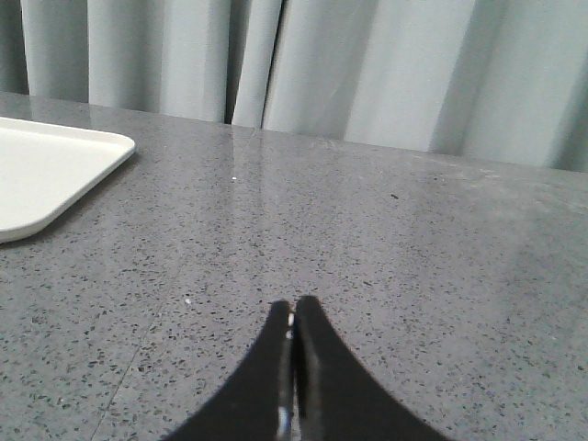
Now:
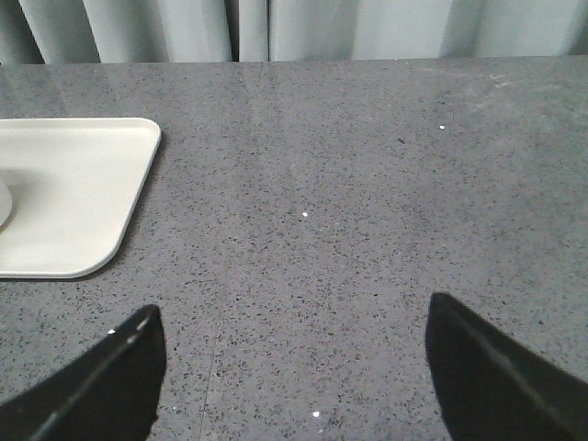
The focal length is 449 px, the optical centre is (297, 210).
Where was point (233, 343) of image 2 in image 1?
[172, 337]
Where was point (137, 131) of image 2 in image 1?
[108, 147]
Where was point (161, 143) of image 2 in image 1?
[131, 158]
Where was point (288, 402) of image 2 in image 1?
hidden
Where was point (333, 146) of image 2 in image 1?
[321, 189]
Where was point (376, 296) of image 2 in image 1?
[369, 315]
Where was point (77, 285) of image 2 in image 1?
out of view
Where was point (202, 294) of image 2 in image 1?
[142, 283]
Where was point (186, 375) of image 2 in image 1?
[92, 363]
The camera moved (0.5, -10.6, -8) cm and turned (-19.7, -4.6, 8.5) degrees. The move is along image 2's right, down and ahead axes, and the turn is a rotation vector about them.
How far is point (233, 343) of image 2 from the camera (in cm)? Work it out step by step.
In image 1: (172, 337)
Lens distortion: small
With the camera's turn undone = (172, 337) rotated by (19.7, 4.6, -8.5) degrees = (222, 192)
Disparity in y = 192 − 343 = -151 px
Pixels from centre = 192 − 210 = -18 px
Depth = (focal length × move down − pixels from centre × move ahead) ÷ disparity = (449 × (-10.6) − (-18) × (-8)) ÷ (-151) = (-4759.4 − 144) ÷ (-151) = -4903.4 ÷ (-151) = 32.5 cm
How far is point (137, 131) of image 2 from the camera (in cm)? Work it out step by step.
In image 1: (108, 147)
Lens distortion: small
With the camera's turn undone = (108, 147) rotated by (19.7, 4.6, -8.5) degrees = (113, 10)
Disparity in y = 10 − 131 = -121 px
Pixels from centre = 10 − 210 = -200 px
Depth = (focal length × move down − pixels from centre × move ahead) ÷ disparity = (449 × (-10.6) − (-200) × (-8)) ÷ (-121) = (-4759.4 − 1600) ÷ (-121) = -6359.4 ÷ (-121) = 52.6 cm
